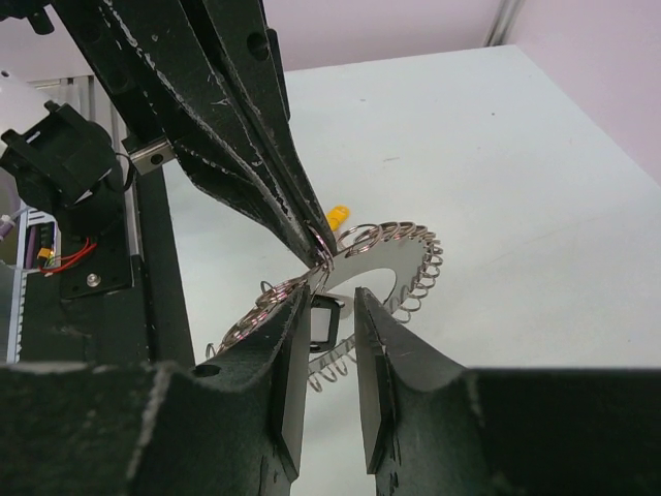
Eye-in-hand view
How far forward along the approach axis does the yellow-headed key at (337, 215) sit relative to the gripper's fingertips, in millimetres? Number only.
277
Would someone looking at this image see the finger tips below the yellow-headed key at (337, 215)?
yes
